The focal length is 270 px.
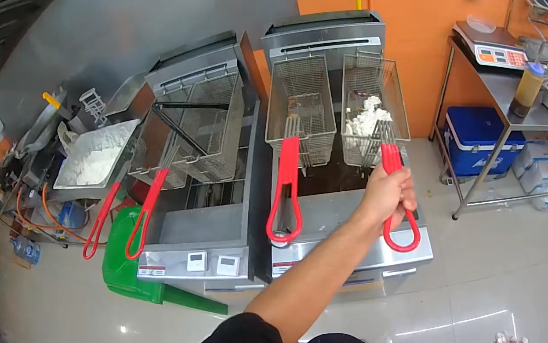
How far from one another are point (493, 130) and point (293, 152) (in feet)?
4.908

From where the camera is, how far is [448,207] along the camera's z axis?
139.5 centimetres

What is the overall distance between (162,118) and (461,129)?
1505mm

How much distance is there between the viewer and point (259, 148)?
0.861m

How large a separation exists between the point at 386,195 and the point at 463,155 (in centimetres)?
138.2

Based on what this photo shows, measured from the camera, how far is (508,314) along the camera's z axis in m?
0.905

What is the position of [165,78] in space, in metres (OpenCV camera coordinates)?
(-0.412, -0.338, 0.897)

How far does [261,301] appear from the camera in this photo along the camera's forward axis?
33.9cm

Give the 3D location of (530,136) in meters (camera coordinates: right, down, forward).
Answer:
(1.678, -0.284, 1.173)

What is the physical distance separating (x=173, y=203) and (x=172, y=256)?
0.302 meters

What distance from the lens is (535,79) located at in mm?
558

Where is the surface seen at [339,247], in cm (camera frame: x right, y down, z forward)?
(8.5, 10.1, 33.9)

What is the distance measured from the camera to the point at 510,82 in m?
1.191

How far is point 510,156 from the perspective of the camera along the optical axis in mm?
1294

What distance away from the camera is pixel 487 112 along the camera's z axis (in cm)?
123.9

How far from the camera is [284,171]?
0.423m

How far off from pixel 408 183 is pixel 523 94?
777mm
